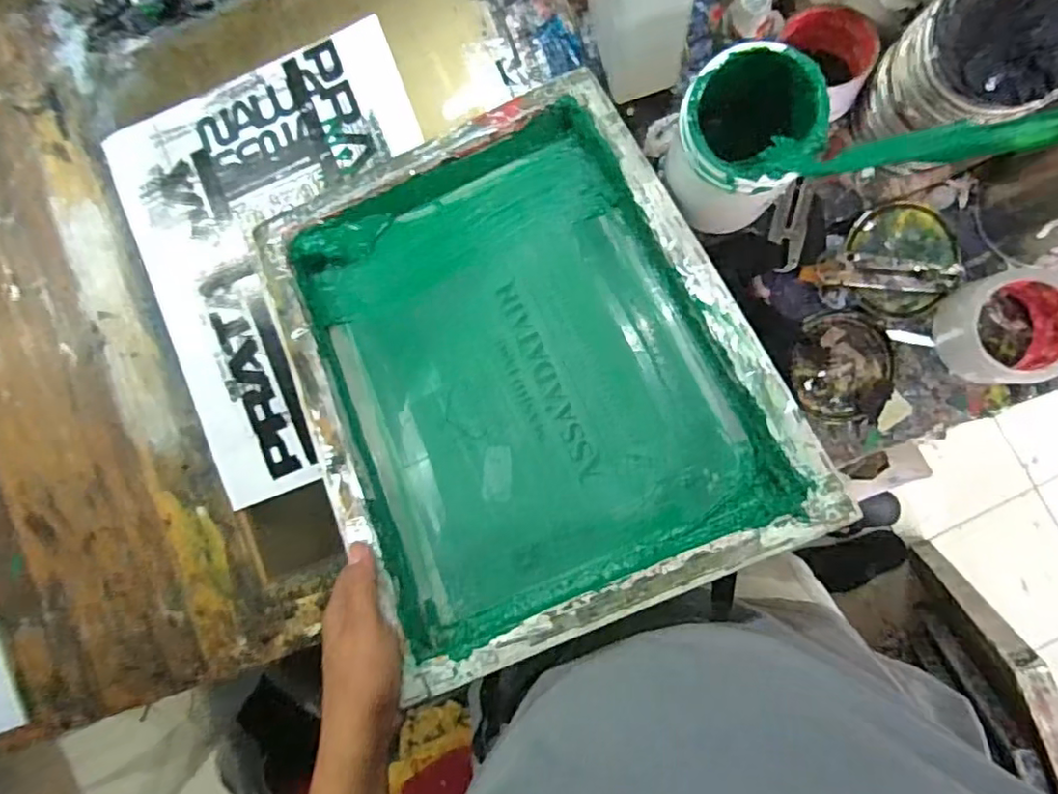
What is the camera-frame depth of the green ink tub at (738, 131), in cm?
48.6
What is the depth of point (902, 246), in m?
0.54
